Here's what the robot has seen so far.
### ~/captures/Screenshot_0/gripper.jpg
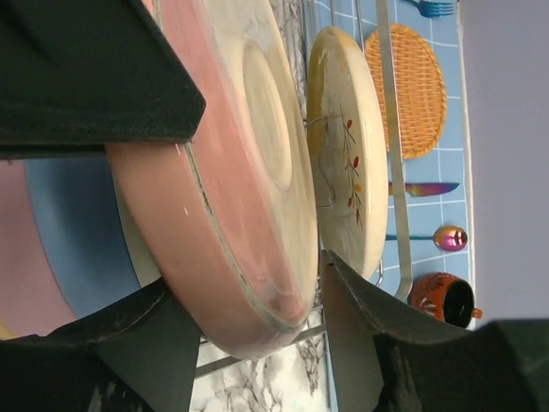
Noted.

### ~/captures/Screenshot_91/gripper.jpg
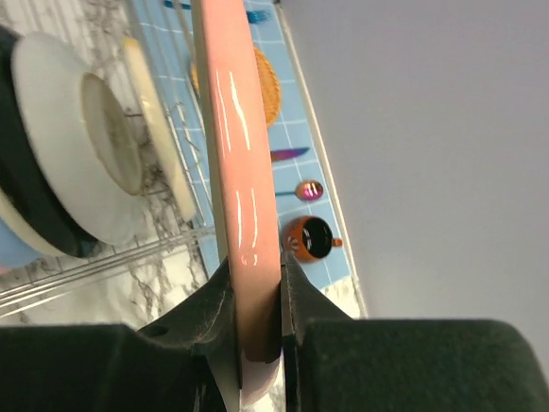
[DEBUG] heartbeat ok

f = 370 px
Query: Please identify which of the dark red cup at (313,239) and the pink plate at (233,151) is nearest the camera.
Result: It's the pink plate.
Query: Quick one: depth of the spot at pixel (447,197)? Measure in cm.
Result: It's about 59.4cm away.
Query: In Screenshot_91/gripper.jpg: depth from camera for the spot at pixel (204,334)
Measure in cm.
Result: The camera is 7.3cm from the spot at pixel (204,334).
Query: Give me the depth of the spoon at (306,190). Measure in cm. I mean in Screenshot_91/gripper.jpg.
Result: 68.5cm from the camera.
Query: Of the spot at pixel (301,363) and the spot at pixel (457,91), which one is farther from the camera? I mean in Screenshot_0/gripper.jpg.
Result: The more distant is the spot at pixel (457,91).
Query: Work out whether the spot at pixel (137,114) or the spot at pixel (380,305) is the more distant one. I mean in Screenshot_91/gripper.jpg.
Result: The spot at pixel (380,305).
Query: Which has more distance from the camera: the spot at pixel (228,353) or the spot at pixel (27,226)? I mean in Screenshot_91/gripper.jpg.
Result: The spot at pixel (27,226) is further away.
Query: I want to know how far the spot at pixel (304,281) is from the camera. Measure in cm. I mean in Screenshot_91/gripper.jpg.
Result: Estimated at 10.8cm.
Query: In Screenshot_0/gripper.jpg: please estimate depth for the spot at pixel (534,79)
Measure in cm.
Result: About 54.3cm from the camera.
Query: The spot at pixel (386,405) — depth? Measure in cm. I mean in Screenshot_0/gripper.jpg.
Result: About 6.0cm from the camera.
